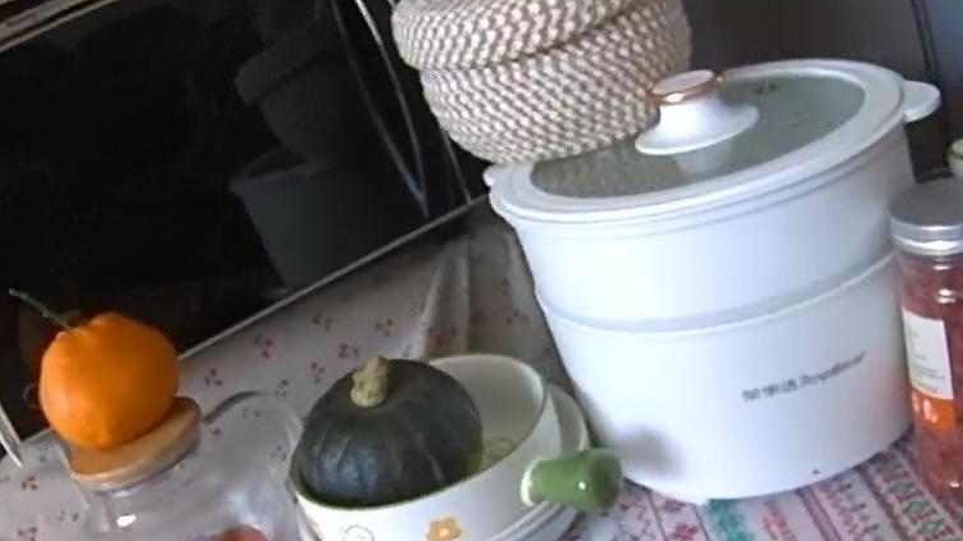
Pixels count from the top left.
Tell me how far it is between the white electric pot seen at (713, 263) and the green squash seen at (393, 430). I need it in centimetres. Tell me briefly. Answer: 18.5 centimetres or so.
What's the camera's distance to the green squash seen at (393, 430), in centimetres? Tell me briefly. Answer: It's 49.4 centimetres away.
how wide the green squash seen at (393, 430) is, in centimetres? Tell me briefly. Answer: It's about 10.1 centimetres across.
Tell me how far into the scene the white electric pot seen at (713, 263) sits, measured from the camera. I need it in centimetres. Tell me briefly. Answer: Roughly 40.7 centimetres.
